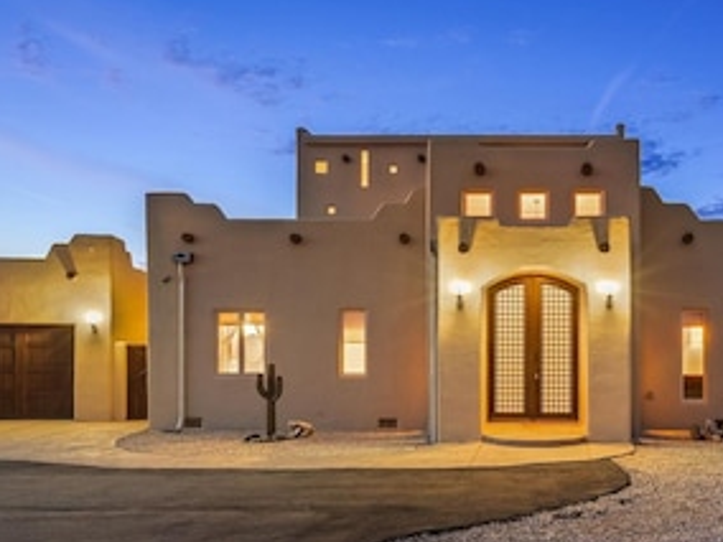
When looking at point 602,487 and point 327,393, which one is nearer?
point 602,487

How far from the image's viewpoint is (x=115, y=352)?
2013 cm

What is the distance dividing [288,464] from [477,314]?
4.25 m

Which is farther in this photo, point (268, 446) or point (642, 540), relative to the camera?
point (268, 446)

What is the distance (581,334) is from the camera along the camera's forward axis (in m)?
14.4

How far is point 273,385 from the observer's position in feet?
50.5

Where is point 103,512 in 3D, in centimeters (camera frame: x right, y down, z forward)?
(-271, 265, 922)

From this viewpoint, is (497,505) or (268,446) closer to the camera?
(497,505)

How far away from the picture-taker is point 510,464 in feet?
37.3

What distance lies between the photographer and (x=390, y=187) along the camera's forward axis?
23170mm

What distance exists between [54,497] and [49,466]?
2712mm

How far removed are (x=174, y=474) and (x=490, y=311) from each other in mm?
6420

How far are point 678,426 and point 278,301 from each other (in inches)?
334

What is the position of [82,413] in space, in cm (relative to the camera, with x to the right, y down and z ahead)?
(-626, 340, 2012)

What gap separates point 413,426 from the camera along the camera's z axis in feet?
52.7

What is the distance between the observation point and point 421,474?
10800 millimetres

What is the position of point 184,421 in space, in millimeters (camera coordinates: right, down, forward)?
(-3437, 3084, 16989)

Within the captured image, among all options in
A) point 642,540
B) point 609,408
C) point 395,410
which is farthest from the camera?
point 395,410

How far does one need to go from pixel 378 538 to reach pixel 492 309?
8360 mm

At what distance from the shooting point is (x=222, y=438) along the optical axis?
15629 mm

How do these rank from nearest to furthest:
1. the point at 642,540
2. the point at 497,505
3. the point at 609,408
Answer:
the point at 642,540, the point at 497,505, the point at 609,408

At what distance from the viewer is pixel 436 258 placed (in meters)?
14.8

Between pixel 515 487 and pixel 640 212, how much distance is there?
24.9 feet
